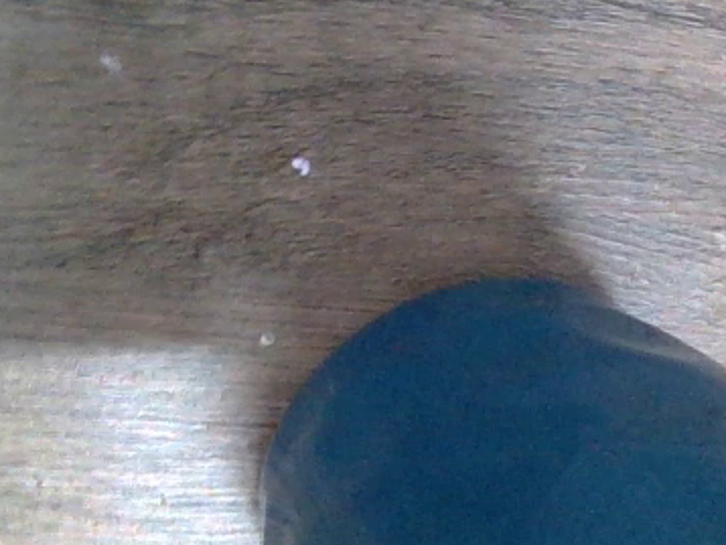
camera to the point at (195, 315) distance pls
1: 3.5 inches 2: 5.1 inches
2: 5.1 inches
The point at (589, 148) — depth?
1: 5.3 inches 2: 2.7 inches
1: 5.3 inches
Tell which is farther away: the point at (250, 78) or the point at (720, 266).
1: the point at (250, 78) 2: the point at (720, 266)
2: the point at (720, 266)
Report the depth value at the point at (491, 254).
1: 7.6 inches 2: 10.8 inches 3: 5.4 inches 4: 3.8 inches
3: 5.4 inches
Not the pixel distance, the real one: how far is the point at (250, 78) from the point at (286, 377)?
1: 1.9 inches 2: 1.3 inches
1: 1.9 inches
How far off is the point at (286, 377) from whoever took this picture?
1: 2.4 inches 2: 5.3 inches
2: 5.3 inches
